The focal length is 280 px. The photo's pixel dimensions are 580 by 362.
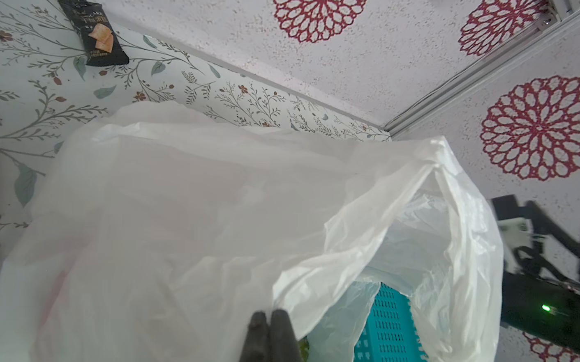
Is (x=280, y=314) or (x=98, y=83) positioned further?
(x=98, y=83)

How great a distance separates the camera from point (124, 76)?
347 mm

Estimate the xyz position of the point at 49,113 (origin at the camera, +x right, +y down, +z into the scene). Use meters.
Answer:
(-0.258, -0.068, 0.279)

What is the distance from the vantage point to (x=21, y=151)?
0.824ft

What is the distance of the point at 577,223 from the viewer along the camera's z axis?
1.854 feet

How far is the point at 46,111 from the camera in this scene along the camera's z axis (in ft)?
0.911

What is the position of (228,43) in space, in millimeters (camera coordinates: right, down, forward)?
(-114, -236, 489)

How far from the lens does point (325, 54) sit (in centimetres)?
56.1

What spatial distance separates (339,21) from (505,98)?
18.09 inches

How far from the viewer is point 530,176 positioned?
62.2 centimetres

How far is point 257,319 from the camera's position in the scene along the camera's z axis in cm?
8.9

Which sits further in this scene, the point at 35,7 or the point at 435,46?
the point at 435,46

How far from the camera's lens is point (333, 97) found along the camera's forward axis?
26.46 inches

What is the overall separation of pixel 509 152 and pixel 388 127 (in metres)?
0.285

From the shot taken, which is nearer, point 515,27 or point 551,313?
point 551,313

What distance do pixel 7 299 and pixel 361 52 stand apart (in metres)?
0.619

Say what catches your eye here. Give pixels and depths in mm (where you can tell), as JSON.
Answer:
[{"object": "dark snack bar", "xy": [93, 32], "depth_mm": 317}, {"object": "white plastic bag", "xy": [179, 244]}]

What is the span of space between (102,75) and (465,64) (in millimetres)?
750
